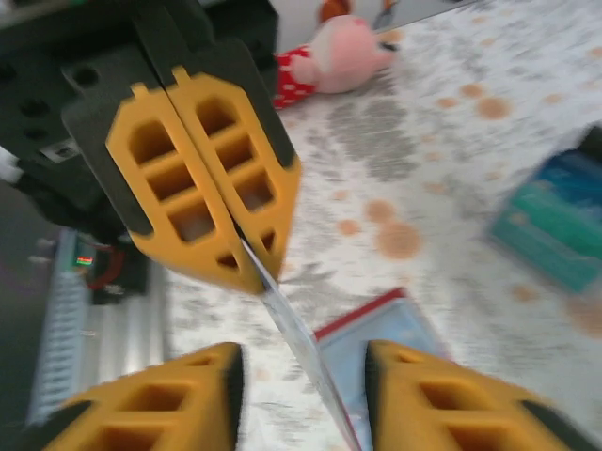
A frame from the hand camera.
The offset in depth of the spot at pixel x=489, y=325 relative to the spot at pixel x=193, y=20 is 22.1 cm.
The spot at pixel x=195, y=258 appears at a camera distance of 10.1 cm.
The range from the camera to the spot at pixel x=117, y=42 is 10.0 cm.
Measured from the camera, the spot at pixel x=55, y=204 is 35.0 cm away.
The camera sees the spot at pixel x=364, y=213 at a depth of 41.0 cm.
The camera sees the spot at pixel x=382, y=284 at a depth of 36.2 cm.
